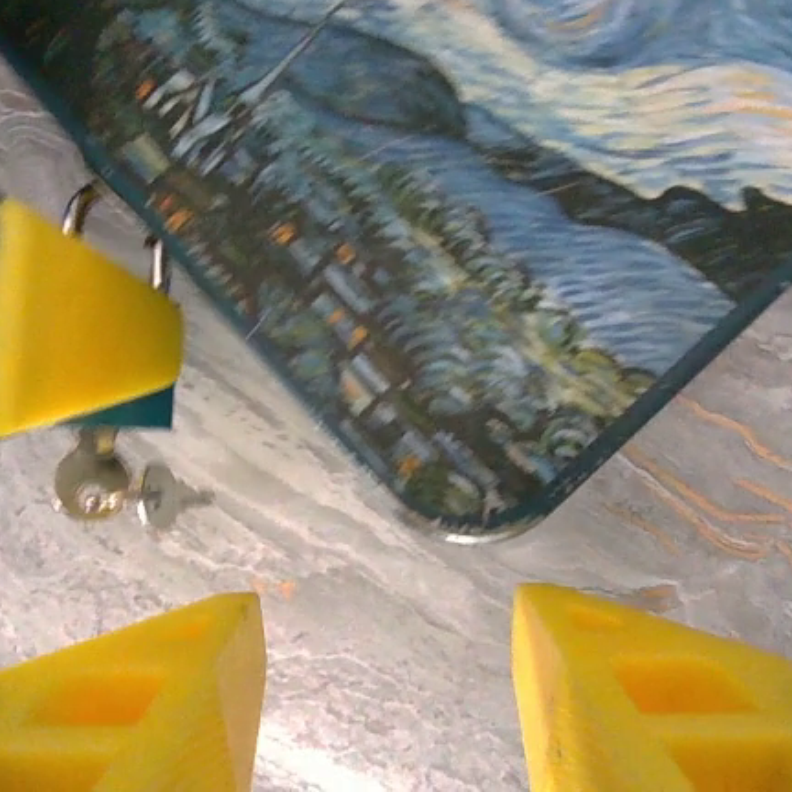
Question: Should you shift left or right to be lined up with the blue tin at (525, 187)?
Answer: Right

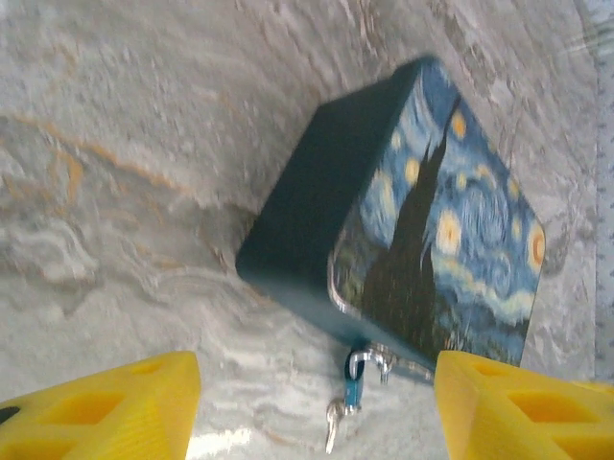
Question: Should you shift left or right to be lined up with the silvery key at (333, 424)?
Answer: Right

